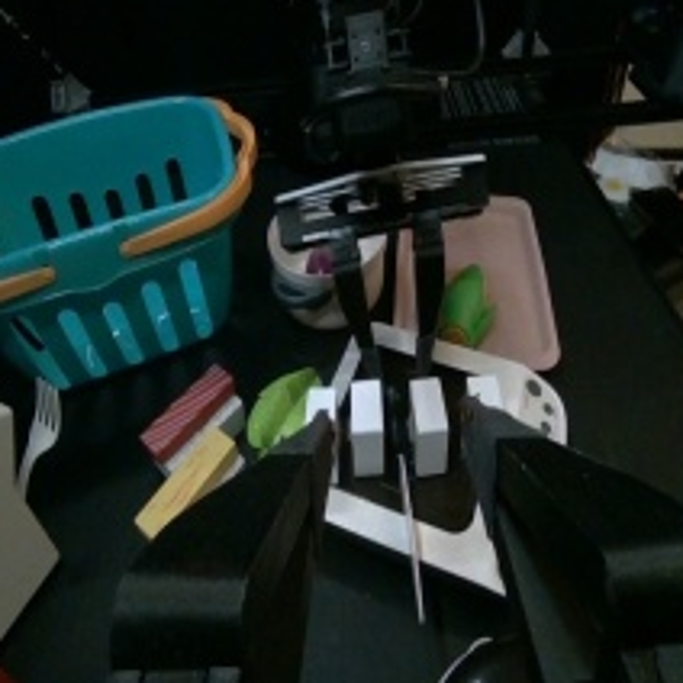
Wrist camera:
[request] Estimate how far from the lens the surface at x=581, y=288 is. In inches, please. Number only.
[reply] 20.1
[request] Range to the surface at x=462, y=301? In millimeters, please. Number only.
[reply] 465
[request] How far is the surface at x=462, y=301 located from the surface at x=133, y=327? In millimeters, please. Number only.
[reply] 300
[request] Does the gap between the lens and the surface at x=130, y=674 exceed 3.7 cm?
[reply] yes
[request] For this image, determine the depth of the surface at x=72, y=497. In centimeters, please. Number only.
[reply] 41.7
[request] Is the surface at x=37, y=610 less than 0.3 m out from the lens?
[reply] no
